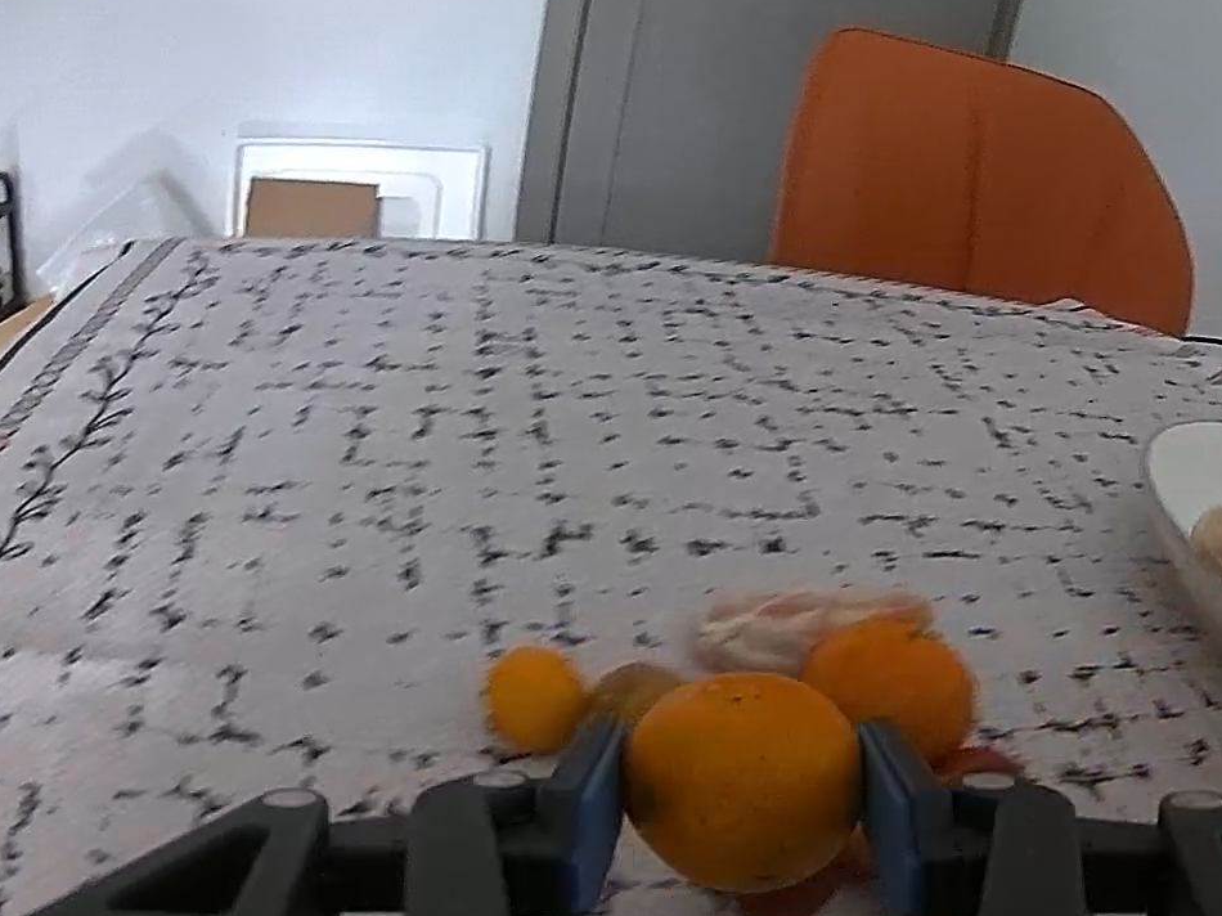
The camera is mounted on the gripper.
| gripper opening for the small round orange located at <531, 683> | 2.3 cm. |
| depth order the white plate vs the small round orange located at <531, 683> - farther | The white plate. |
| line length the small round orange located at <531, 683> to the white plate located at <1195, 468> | 28.6 cm. |
